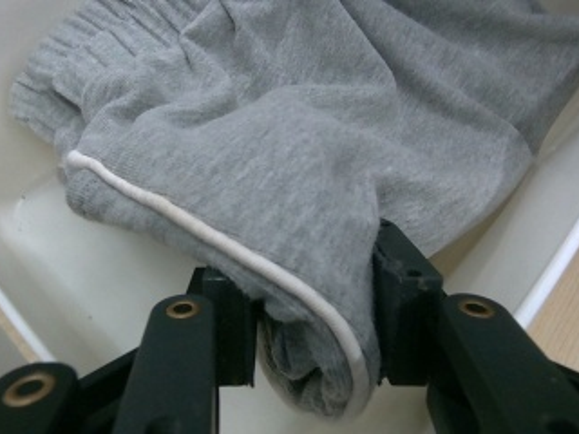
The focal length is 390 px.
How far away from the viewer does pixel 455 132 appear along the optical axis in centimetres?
12.4

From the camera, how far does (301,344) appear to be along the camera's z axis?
8.3cm

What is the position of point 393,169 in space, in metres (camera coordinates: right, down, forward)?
(0.028, -0.013, 0.107)

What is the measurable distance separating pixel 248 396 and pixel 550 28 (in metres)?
0.183

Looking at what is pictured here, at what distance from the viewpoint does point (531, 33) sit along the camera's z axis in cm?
15.2

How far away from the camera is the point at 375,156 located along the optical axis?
10.9 centimetres

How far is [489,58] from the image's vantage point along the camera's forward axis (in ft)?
0.484

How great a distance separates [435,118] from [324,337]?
0.276 feet

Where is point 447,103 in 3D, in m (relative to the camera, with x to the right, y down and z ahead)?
(0.051, -0.037, 0.129)

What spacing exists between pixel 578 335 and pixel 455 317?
16.2 cm

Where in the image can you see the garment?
(295, 136)

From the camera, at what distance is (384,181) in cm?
10.3

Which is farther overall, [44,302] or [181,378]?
[44,302]

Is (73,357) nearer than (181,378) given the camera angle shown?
No

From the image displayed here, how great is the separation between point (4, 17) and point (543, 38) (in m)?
0.208

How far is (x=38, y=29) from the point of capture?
6.35 inches

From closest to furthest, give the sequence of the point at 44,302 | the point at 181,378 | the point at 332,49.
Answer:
1. the point at 181,378
2. the point at 332,49
3. the point at 44,302

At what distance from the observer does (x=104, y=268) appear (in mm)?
175
